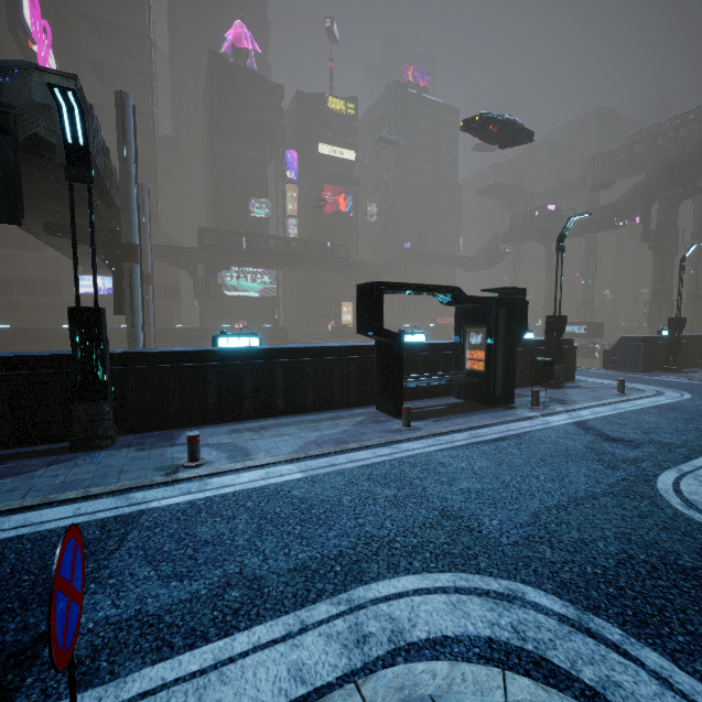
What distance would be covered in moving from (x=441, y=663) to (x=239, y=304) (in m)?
61.1

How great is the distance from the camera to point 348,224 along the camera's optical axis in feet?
227

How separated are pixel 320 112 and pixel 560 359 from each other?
67.6 meters

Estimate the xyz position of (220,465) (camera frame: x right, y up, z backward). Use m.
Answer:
(-2.46, -2.17, -6.70)

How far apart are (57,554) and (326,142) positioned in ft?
242

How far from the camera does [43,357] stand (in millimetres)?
7872

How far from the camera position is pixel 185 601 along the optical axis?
348 cm

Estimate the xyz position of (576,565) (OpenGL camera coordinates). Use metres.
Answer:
(2.56, -2.43, -3.99)

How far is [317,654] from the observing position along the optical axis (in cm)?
293

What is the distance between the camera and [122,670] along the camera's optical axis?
2.79 metres

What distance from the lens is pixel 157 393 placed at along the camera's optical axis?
346 inches

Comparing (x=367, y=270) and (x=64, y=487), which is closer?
(x=64, y=487)

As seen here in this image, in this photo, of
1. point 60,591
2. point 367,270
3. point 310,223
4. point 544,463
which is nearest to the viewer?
point 60,591

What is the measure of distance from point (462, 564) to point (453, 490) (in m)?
1.81

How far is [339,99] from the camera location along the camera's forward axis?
6499 cm

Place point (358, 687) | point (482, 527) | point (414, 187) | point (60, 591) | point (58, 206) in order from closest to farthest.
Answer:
point (60, 591), point (358, 687), point (482, 527), point (58, 206), point (414, 187)

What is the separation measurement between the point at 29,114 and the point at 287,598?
44.4ft

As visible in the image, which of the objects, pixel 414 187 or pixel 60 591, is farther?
pixel 414 187

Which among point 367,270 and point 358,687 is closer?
point 358,687

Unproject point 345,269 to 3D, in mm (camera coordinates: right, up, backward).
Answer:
(-852, 13285, -57385)

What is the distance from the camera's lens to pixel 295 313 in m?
70.6

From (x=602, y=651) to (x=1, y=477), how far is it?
8864 mm

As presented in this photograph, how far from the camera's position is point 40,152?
1147cm
